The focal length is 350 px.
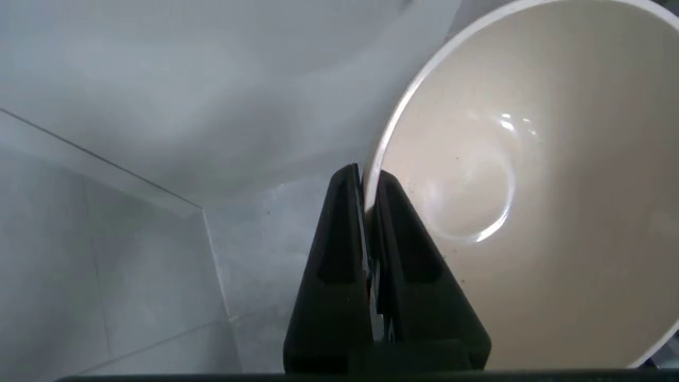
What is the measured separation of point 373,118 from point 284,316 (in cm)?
47.7

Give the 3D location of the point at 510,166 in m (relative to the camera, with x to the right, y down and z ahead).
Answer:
(0.091, -0.015, 0.184)

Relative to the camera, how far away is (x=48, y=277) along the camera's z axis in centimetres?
28.7

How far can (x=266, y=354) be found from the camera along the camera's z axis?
0.730m

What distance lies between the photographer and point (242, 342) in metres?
0.727

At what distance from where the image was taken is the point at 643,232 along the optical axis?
0.157m

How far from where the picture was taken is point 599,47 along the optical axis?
0.138 meters

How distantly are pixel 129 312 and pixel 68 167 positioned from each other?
6.83 inches

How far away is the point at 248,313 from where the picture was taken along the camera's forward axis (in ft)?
2.403

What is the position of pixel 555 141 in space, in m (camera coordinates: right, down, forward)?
(0.111, -0.027, 0.177)

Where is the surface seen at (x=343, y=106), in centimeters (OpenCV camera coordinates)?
(0.3, -10.9, 42.8)

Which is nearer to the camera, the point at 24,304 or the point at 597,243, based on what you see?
the point at 597,243

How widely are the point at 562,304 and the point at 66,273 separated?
387mm

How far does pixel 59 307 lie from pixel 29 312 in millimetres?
31

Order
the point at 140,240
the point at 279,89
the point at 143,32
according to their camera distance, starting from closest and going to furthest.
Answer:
the point at 143,32 → the point at 279,89 → the point at 140,240

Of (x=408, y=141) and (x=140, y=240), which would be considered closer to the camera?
(x=408, y=141)

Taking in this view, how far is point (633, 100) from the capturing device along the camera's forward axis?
0.148 meters

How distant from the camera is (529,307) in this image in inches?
6.81

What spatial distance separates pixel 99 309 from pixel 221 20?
30.2cm

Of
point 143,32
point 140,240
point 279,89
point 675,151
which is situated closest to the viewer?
point 675,151

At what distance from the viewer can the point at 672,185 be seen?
0.149 metres

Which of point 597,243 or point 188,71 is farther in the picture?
point 188,71

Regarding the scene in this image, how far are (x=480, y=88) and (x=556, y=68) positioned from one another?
34 mm
